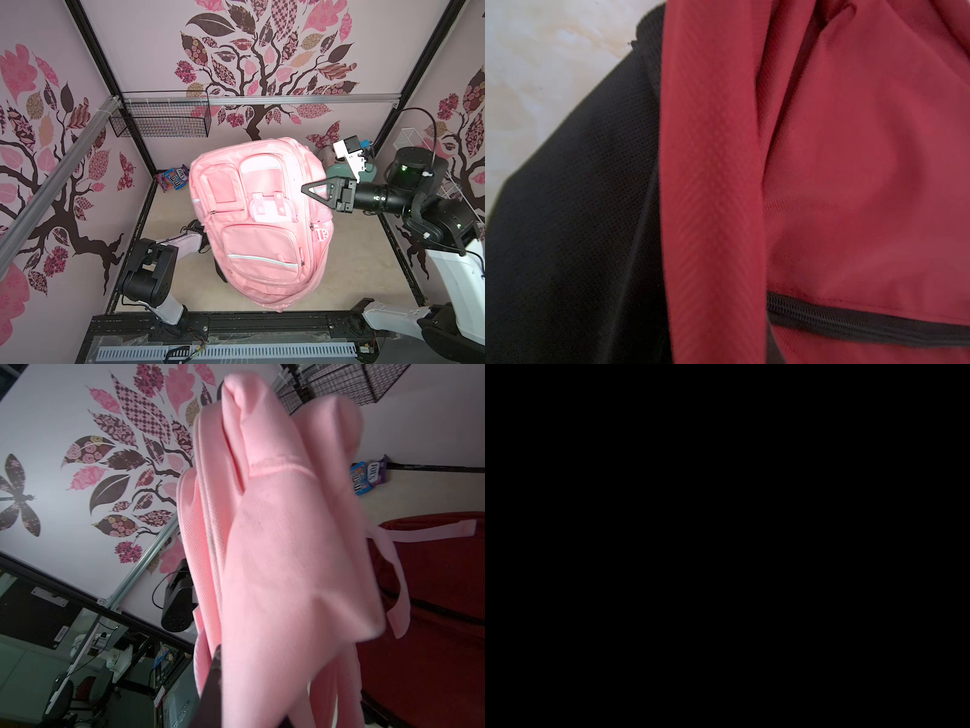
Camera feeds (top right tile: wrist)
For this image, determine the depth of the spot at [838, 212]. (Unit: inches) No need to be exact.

4

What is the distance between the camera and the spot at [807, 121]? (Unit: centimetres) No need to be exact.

11

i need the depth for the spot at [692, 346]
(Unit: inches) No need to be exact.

2

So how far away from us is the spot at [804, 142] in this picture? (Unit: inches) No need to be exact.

4

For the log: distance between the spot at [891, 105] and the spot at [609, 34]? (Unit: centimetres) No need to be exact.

16

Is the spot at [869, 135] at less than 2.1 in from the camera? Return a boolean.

False

